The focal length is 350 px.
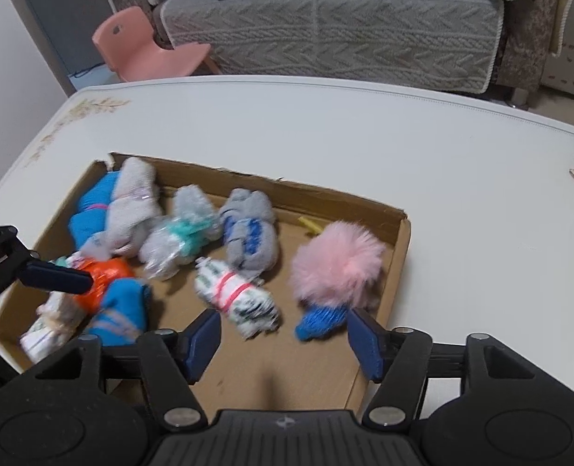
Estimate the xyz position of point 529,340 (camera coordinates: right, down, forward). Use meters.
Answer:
(0.173, 0.076, 0.193)

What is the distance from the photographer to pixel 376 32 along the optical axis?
0.841 meters

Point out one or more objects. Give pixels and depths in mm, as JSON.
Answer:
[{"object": "sock rolls", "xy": [235, 293], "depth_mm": 225}, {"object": "box", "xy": [399, 254], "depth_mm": 197}, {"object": "pink toy", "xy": [336, 263], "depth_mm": 199}, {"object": "small pink chair", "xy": [141, 44], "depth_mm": 961}, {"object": "grey sofa", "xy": [334, 11], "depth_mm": 828}, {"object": "table", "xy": [380, 142], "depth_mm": 317}]

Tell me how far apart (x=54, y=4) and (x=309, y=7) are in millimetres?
1517

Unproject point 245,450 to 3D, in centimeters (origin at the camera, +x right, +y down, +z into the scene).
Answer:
(-0.6, 3.4, 4.6)

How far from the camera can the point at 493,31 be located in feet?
2.291

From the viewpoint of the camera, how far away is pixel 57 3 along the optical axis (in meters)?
1.250

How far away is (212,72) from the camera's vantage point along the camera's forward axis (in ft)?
3.478

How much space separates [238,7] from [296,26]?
188 millimetres

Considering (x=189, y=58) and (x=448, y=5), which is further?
(x=189, y=58)

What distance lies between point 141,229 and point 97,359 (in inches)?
7.97

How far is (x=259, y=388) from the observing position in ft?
0.692

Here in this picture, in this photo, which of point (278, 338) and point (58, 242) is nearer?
point (278, 338)

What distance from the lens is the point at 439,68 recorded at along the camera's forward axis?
0.862 metres

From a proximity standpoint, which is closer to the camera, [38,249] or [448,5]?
[38,249]

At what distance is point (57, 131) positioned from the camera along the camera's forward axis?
1.554ft

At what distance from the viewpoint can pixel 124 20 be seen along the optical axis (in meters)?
0.867

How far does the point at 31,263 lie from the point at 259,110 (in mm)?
287
